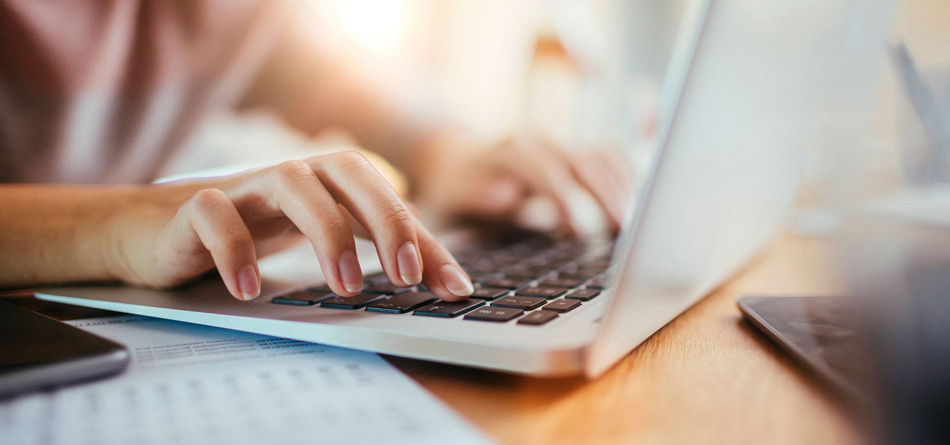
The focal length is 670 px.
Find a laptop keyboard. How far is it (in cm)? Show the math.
Location: (496, 282)
Endpoints: (273, 302), (607, 270)
Size in the image = sqrt((607 - 273)**2 + (302 - 270)**2) = 336 px
True size ~ 12.9 cm
Depth = focal length * true size / size in the image = 670 * 12.9 / 336 = 25.7 cm
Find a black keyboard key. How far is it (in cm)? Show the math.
Location: (401, 303)
Endpoints: (366, 309), (434, 296)
Size in the image = sqrt((434 - 366)**2 + (309 - 296)**2) = 69 px
True size ~ 2.3 cm
Depth = focal length * true size / size in the image = 670 * 2.3 / 69 = 22.3 cm
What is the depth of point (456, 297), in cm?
22.5
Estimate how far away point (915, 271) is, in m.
0.143
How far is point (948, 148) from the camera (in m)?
0.153
